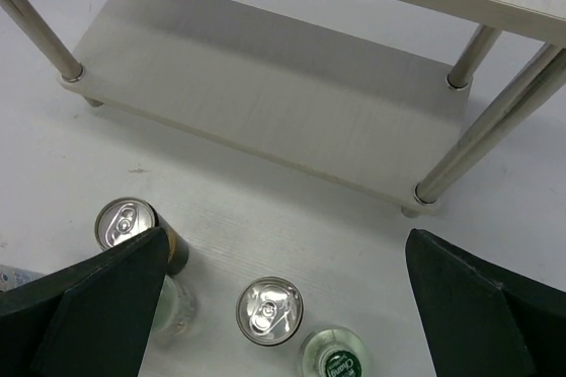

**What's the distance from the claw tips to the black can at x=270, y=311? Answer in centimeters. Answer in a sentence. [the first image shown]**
The distance separating the black can at x=270, y=311 from the fingertips is 20.0 centimeters.

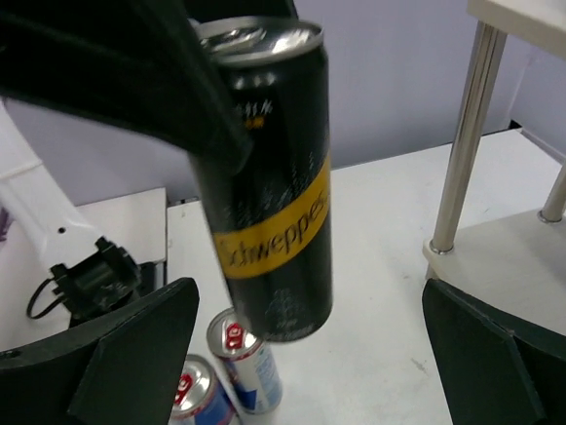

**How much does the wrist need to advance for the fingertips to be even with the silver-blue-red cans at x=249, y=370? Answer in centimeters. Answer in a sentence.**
Depth-wise, along the approach, the silver-blue-red cans at x=249, y=370 lie in front of the fingers by 4.9 centimeters.

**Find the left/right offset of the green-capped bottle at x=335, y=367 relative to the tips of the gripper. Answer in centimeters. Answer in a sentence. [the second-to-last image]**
Measured sideways from the fingers, the position of the green-capped bottle at x=335, y=367 is 3.7 centimeters to the right.

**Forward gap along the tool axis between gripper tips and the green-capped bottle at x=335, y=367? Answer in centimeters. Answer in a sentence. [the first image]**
Measured along the approach axis, the fingertips are short of the green-capped bottle at x=335, y=367 by 0.7 centimeters.

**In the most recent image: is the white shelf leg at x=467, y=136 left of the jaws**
No

